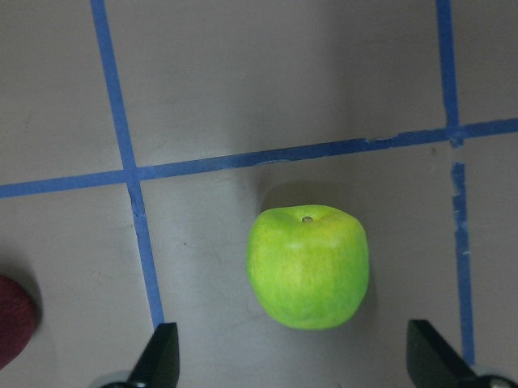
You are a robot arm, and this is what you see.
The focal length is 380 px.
The dark maroon apple left of the gripper? (Y/N) Answer: Y.
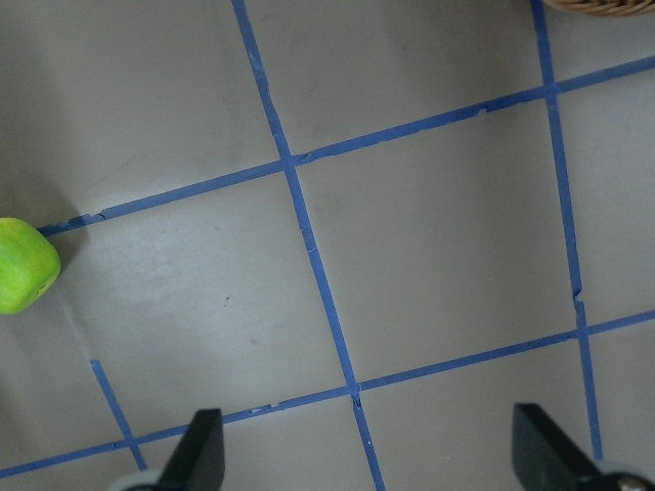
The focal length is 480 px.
The apple left of the gripper? (Y/N) Answer: Y.
